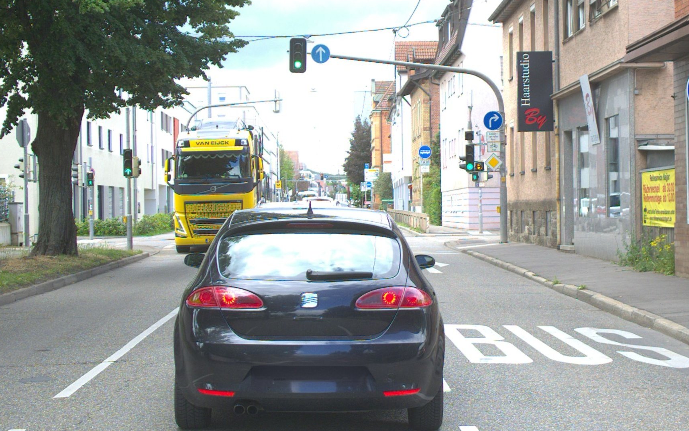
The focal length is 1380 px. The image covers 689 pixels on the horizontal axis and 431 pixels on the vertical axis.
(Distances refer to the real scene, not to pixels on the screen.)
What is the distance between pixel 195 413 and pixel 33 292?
588 inches

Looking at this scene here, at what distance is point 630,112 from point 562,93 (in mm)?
7030

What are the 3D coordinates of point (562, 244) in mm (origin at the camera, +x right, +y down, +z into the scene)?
(5723, 744, 36101)

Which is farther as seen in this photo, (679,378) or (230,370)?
(679,378)

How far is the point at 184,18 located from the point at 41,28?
4.07 m

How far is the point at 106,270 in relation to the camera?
98.4 feet

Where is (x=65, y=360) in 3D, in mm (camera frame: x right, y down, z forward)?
(-2754, 1415, 13582)

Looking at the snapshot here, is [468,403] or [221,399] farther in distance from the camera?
[468,403]

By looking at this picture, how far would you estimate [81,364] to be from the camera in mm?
13013

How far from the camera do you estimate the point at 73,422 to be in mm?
9496

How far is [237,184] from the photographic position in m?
41.2

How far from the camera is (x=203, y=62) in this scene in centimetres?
3177

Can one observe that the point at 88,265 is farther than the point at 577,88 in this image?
No

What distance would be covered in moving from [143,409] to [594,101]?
75.0 ft

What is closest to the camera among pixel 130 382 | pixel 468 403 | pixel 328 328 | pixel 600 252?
pixel 328 328

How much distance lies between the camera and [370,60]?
4206cm

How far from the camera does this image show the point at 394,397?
8.16 meters

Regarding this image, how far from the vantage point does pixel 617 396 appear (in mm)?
10827

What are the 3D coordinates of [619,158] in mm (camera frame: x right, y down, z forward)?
(5780, -1199, 28862)

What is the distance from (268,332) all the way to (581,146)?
1037 inches

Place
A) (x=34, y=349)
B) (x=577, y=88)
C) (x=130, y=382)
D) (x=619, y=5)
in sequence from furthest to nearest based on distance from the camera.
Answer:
(x=577, y=88), (x=619, y=5), (x=34, y=349), (x=130, y=382)

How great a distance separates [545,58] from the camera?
3460cm

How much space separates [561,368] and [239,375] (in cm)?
510
